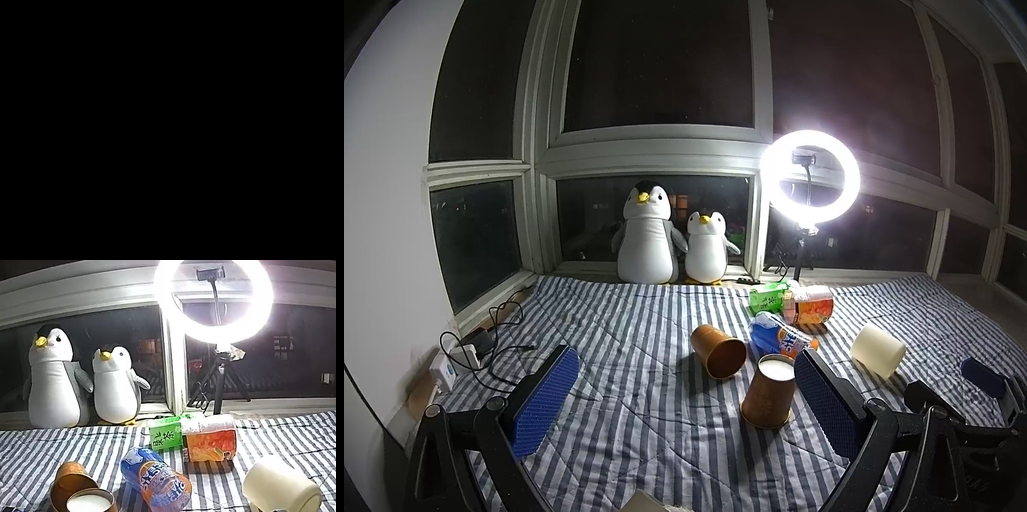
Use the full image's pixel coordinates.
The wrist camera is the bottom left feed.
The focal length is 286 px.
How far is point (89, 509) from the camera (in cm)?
29.1
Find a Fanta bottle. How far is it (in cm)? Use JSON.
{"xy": [156, 488], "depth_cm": 37.3}
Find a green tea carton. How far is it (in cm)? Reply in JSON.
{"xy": [165, 434], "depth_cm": 57.8}
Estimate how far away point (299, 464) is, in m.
0.48
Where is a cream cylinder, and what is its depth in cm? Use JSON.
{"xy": [280, 490], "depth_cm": 32.8}
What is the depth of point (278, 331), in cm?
74.3
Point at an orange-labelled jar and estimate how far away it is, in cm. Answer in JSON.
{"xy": [208, 443], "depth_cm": 49.3}
